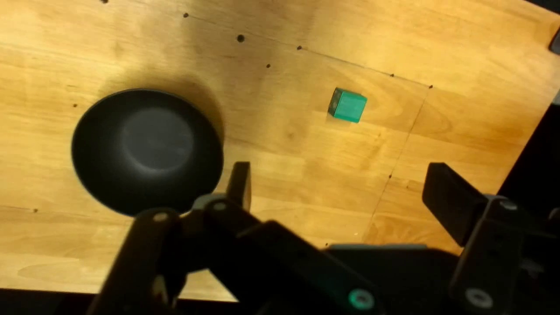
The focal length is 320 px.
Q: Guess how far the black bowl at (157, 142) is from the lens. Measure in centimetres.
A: 43.0 cm
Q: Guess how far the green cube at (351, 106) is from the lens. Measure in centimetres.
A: 43.8 cm
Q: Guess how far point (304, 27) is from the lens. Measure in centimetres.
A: 40.7 cm
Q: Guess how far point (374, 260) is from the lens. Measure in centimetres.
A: 9.0 cm
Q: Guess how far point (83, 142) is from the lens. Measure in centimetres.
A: 38.2 cm
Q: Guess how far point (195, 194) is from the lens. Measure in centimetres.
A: 44.1 cm
